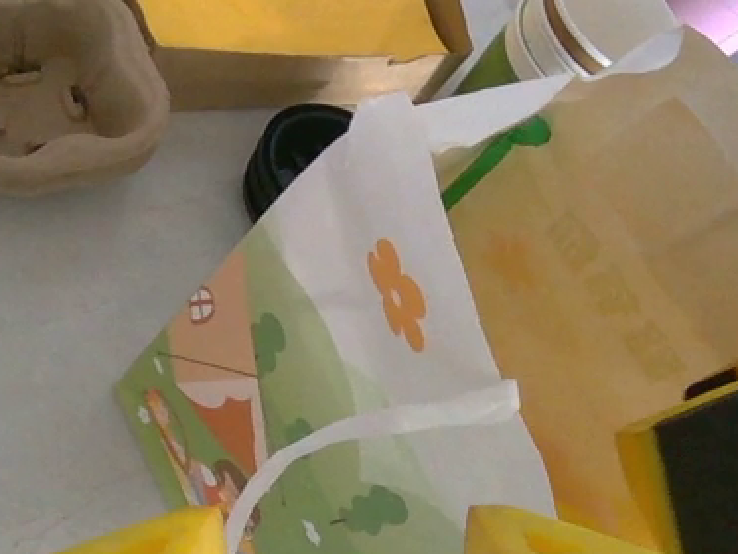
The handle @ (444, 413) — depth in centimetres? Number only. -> 15.9
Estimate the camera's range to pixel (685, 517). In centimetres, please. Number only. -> 17.3
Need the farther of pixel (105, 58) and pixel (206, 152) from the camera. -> pixel (206, 152)
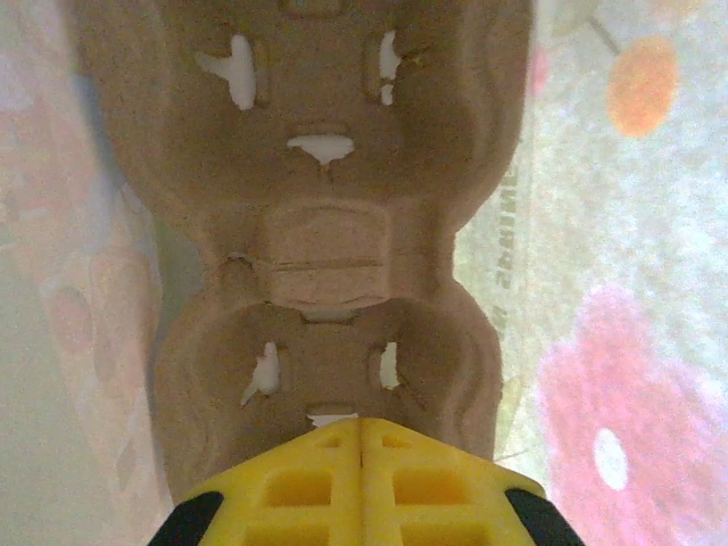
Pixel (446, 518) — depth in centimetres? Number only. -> 5.7
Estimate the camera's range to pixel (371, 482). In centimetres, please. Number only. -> 6.5
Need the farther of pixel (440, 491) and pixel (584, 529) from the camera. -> pixel (584, 529)
